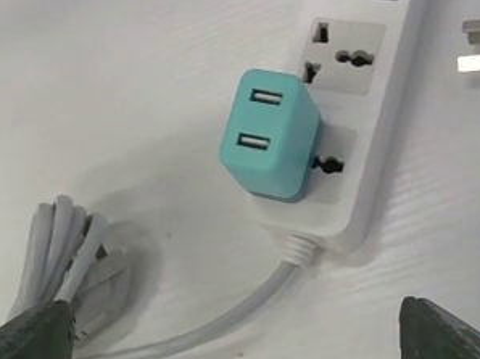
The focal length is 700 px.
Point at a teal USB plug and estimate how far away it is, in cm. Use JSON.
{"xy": [269, 142], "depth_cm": 25.7}
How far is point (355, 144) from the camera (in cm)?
29.4
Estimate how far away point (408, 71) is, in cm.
32.2
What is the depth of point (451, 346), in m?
0.112
